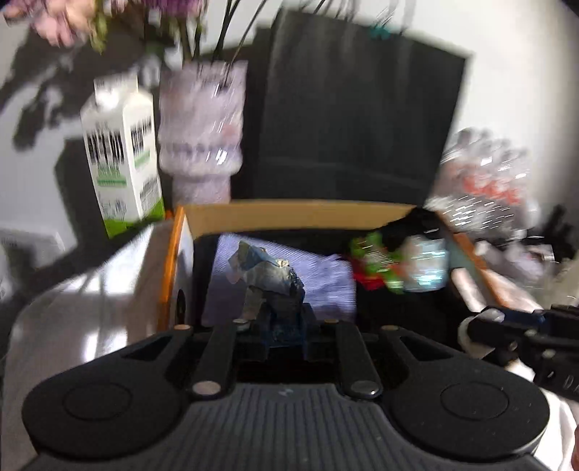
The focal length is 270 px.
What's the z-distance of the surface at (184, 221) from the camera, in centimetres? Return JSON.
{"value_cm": 25.3}

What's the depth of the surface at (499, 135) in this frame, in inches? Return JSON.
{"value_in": 15.2}

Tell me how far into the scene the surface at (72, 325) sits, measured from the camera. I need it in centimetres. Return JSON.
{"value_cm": 17.6}

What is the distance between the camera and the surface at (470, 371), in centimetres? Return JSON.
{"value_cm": 5.4}

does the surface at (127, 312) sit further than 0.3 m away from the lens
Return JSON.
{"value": false}

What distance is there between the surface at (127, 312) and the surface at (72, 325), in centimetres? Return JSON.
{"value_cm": 6.0}

